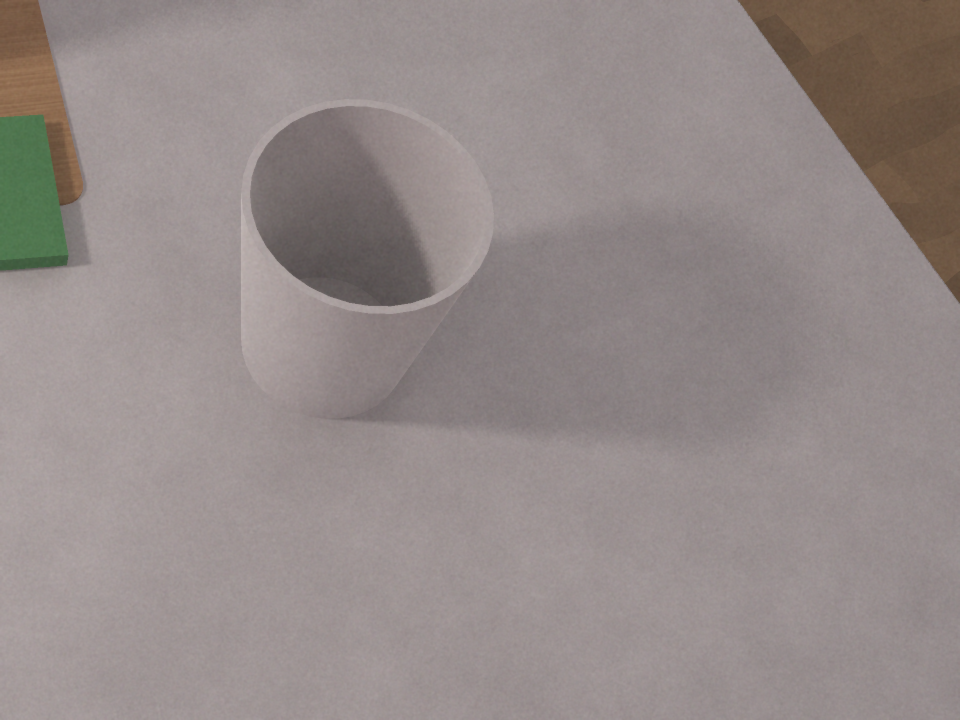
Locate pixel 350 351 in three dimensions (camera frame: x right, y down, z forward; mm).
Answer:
(-45, -3, 976)

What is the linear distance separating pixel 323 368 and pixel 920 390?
0.830ft

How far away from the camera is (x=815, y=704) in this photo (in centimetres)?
101.7

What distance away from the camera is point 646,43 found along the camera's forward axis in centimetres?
115.7

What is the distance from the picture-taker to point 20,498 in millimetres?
992

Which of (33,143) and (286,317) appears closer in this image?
(286,317)

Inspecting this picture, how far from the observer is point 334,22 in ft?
3.70

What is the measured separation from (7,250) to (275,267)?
0.14 m

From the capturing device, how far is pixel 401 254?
103.7 centimetres

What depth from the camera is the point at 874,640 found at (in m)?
1.04

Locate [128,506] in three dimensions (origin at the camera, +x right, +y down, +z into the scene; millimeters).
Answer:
(-126, 53, 999)

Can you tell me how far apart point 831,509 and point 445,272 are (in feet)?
0.59

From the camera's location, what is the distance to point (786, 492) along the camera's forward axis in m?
1.06

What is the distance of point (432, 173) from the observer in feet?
3.29

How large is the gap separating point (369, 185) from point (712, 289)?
15.9 centimetres

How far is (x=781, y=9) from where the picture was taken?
2157 mm

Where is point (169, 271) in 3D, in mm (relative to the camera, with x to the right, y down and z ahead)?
(-118, -34, 1053)

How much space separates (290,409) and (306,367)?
0.04m

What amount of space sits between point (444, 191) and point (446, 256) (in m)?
0.03
